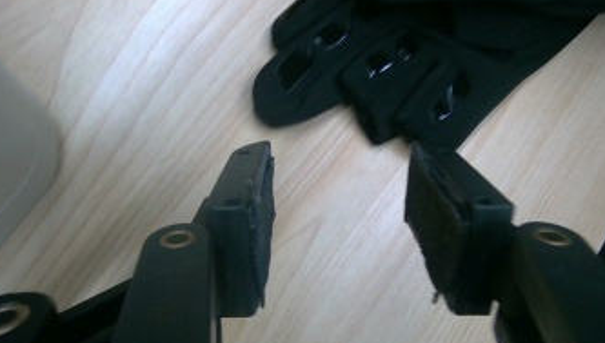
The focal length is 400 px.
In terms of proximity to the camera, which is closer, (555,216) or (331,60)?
(331,60)

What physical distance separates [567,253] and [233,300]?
6.5 cm

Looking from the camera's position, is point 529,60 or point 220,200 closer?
point 220,200

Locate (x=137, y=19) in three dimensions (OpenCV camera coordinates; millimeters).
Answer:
(-70, -64, 169)

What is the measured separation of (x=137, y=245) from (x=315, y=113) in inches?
3.50

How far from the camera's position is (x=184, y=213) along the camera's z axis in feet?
0.52

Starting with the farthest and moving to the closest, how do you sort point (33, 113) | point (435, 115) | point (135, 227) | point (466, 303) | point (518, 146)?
point (518, 146)
point (435, 115)
point (135, 227)
point (33, 113)
point (466, 303)

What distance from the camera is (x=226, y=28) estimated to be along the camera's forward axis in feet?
0.58

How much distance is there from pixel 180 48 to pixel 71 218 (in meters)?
0.08

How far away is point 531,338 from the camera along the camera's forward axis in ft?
0.21

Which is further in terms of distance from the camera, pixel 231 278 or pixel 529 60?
pixel 529 60

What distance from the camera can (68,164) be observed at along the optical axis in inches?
6.05

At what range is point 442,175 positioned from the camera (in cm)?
9.0

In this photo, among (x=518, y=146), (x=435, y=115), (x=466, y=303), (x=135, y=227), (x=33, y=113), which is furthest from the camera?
(x=518, y=146)

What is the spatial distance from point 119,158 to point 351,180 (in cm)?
9.6

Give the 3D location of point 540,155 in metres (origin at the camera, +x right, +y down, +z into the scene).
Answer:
(0.122, -0.008, 0.197)

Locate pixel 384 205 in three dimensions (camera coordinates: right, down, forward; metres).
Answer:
(0.037, 0.016, 0.176)

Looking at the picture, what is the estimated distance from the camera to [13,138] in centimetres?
11.4

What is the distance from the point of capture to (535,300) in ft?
0.20

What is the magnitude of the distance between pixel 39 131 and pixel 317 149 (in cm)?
10.2

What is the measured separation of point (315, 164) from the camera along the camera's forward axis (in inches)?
6.81

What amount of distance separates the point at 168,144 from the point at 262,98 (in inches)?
1.68

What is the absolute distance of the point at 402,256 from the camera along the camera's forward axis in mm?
173
